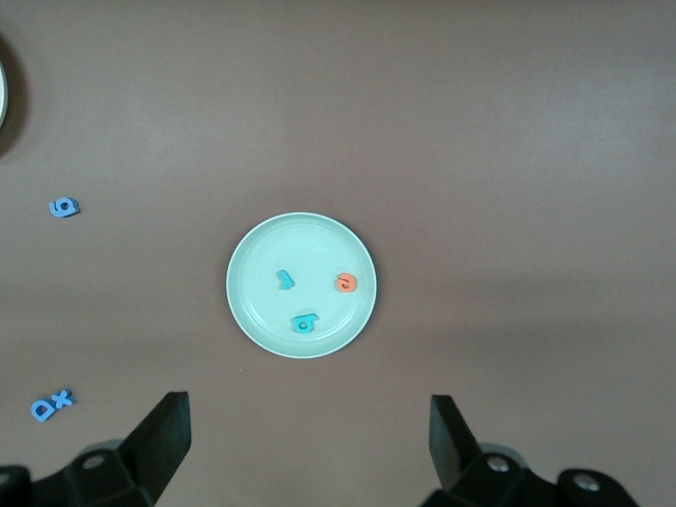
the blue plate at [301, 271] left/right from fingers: 39mm to the left.
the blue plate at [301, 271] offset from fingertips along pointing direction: 397mm.
